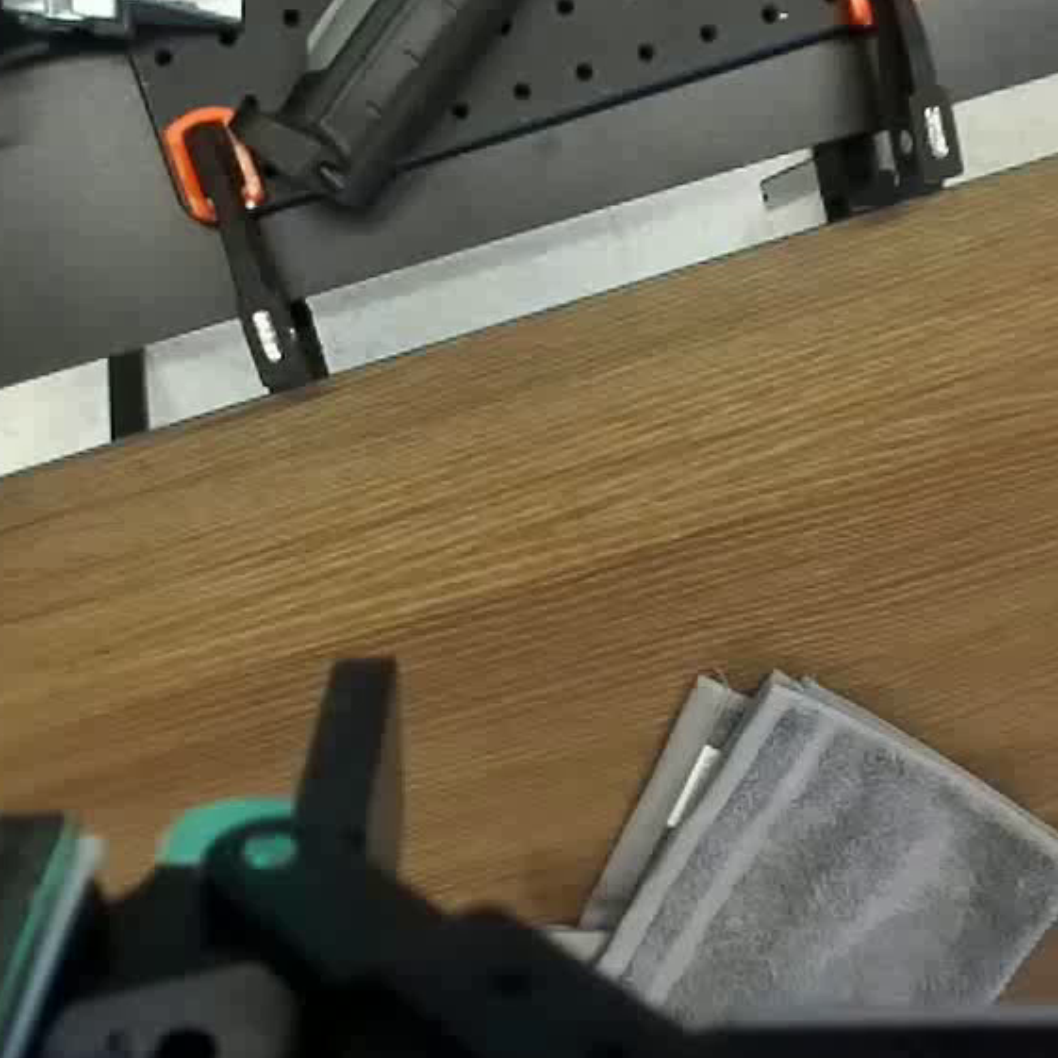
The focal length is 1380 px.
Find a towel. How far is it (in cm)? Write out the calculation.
Location: (851, 845)
Edge pixels: (642, 789), (998, 995)
Apparent span = √((998 − 642)² + (995 − 789)²) = 411 px
Actual span ≈ 19.0 cm
Depth = focal length × actual span ÷ apparent span = 1380 × 19.0 ÷ 411 = 63.8 cm
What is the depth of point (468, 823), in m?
0.609
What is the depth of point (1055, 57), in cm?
57.7
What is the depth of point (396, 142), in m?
0.543
